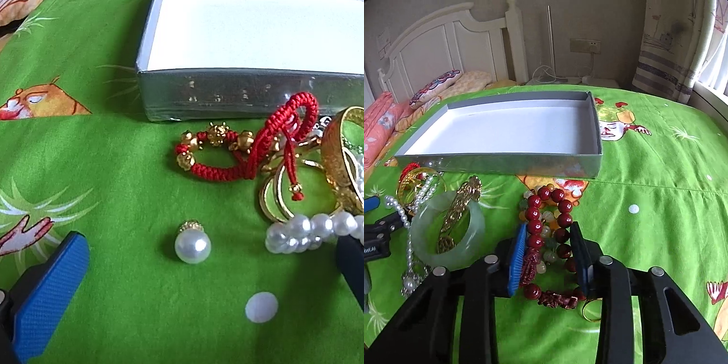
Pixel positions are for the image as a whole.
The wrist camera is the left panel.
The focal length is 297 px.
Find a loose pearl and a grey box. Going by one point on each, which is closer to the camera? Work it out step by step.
Loose pearl: pixel (192, 247), depth ≈ 10.5 cm
Grey box: pixel (242, 97), depth ≈ 13.8 cm
Depths: 10.5 < 13.8
Closer to the camera: loose pearl
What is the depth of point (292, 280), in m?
0.106
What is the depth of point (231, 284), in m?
0.105
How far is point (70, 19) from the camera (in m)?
0.230
